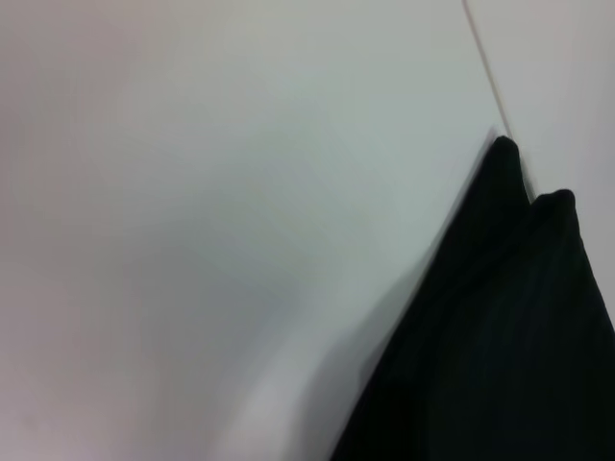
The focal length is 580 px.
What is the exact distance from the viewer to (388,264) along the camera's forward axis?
0.221 metres

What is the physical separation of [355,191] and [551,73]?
0.217 meters

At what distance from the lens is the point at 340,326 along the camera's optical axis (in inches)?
7.75

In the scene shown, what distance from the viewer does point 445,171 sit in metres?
0.257

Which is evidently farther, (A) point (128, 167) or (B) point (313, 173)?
(B) point (313, 173)

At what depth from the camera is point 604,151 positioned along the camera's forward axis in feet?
1.419

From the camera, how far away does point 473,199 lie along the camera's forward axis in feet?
0.866

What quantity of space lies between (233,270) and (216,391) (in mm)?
33

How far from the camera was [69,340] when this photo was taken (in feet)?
0.420

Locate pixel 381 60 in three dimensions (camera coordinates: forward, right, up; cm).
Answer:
(22.5, 3.1, 6.6)

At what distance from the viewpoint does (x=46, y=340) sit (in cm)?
12.4

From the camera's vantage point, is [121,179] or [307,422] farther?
[307,422]

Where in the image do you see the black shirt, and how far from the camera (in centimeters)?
(491,336), 23.6 centimeters

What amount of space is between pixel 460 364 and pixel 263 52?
0.430 feet

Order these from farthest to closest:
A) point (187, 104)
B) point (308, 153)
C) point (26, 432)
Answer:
point (308, 153)
point (187, 104)
point (26, 432)

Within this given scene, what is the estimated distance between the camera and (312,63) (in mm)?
194

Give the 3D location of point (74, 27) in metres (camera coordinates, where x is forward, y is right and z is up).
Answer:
(0.133, -0.051, 0.046)

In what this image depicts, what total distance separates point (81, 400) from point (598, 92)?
0.423m
